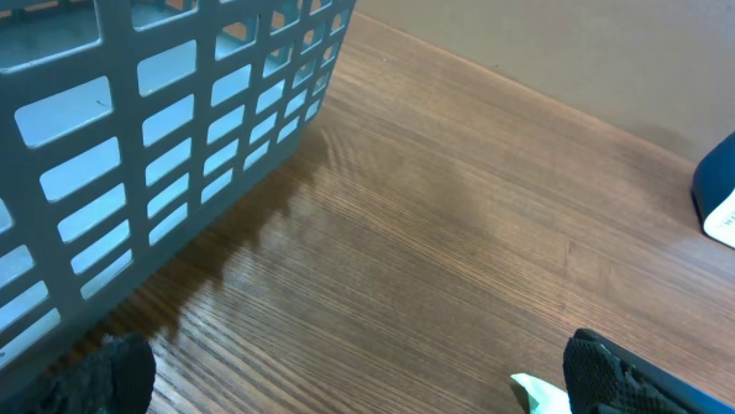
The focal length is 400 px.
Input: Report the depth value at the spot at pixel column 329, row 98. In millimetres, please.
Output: Estimated at 419 mm.
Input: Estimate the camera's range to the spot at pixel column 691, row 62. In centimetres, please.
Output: It's about 48.1 cm away.
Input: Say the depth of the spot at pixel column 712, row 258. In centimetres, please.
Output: Roughly 39.5 cm from the viewpoint.
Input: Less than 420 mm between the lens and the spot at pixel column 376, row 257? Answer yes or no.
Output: Yes
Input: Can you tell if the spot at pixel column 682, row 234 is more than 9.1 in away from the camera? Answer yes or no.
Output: Yes
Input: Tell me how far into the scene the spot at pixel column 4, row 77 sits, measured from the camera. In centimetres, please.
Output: The depth is 8.9 cm.
